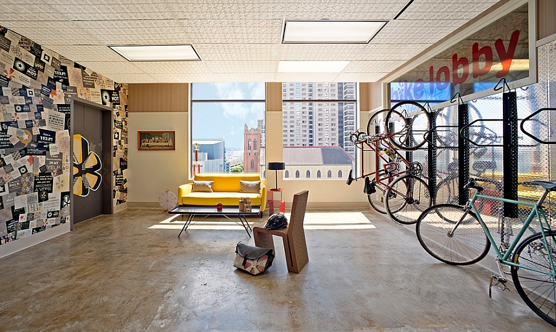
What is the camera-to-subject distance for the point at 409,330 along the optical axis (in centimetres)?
212

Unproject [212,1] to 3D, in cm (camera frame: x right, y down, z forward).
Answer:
(-64, -162, 292)

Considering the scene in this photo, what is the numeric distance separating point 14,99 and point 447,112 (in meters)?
5.56

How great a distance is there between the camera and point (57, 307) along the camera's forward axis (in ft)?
8.00

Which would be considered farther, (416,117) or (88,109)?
(88,109)

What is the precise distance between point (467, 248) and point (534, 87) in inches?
72.1

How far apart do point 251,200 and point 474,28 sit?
4353 mm

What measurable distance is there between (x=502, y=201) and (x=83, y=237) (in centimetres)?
539

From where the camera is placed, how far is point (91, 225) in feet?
17.5

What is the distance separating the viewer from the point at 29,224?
408cm

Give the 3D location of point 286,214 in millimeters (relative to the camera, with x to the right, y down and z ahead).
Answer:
(176, 1014, 6254)

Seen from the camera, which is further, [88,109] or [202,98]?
[202,98]

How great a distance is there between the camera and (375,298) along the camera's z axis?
258cm

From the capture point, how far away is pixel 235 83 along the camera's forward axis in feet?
23.3

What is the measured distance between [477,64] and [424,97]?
1.07 meters

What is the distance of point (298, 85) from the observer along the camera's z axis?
22.8 ft

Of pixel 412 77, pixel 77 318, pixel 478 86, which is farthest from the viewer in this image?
pixel 412 77

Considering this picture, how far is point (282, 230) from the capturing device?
3146 millimetres

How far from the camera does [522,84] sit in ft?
8.98

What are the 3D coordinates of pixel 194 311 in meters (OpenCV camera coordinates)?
(-0.67, 1.17, 2.39)

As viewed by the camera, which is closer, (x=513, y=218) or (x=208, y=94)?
(x=513, y=218)

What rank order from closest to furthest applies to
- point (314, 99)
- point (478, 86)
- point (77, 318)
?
point (77, 318) < point (478, 86) < point (314, 99)

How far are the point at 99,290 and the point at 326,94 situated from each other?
5.88 meters
